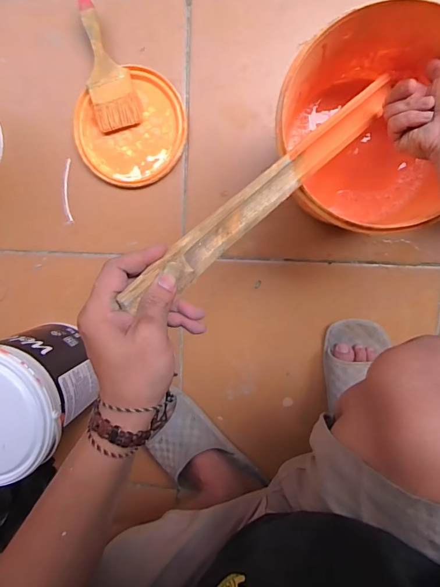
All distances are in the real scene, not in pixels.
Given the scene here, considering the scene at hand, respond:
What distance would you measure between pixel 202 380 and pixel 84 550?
360 mm

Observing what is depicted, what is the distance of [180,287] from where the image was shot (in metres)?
0.305

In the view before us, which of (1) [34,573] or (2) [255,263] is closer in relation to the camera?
(1) [34,573]

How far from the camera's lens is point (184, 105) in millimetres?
582

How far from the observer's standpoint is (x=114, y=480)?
274mm

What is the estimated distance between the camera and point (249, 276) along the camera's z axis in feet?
1.961

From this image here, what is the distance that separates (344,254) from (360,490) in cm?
38.2

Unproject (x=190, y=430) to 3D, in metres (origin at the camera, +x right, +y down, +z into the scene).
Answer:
(-0.047, 0.217, 0.598)

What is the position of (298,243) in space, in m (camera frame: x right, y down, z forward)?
(0.120, -0.076, 0.577)

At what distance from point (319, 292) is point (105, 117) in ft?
1.402

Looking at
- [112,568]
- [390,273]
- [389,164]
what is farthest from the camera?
[390,273]

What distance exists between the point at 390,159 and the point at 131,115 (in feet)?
1.259

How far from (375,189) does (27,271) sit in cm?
56.5

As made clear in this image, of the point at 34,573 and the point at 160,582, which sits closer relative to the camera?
the point at 34,573

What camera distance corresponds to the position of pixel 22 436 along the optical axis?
47.4cm

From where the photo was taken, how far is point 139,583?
372mm

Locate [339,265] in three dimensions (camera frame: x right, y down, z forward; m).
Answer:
(0.183, -0.043, 0.583)

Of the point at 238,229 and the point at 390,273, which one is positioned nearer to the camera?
the point at 238,229

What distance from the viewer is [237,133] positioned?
0.585m

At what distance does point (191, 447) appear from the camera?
58.3cm

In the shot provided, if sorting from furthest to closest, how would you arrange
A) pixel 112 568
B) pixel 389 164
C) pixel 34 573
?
pixel 389 164 → pixel 112 568 → pixel 34 573

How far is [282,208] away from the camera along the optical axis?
0.561 m

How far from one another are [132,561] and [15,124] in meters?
0.635
